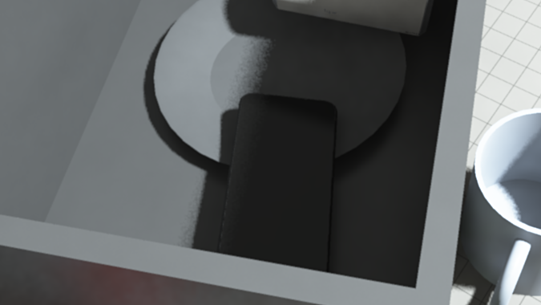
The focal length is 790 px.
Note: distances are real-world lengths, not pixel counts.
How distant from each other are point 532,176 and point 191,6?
30.9 centimetres

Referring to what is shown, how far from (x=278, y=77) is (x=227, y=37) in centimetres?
6.2

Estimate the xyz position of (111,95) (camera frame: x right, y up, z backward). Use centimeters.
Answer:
(-12.9, 4.7, -64.4)

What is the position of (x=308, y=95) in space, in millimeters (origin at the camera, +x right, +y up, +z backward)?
(30, 45, -621)

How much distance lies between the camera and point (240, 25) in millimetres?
664

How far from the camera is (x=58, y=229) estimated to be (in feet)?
1.08

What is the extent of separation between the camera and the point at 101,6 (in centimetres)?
62.4

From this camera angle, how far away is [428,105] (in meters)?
0.61

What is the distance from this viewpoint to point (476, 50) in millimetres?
360

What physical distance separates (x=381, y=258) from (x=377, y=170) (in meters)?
0.07

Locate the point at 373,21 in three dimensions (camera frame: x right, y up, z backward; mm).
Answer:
(79, 101, -601)

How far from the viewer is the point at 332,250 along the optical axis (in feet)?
1.81

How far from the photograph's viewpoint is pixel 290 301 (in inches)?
12.07

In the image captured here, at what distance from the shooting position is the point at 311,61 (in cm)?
63.9

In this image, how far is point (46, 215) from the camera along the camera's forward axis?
0.59m

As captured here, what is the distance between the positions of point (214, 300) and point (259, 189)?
22.1cm
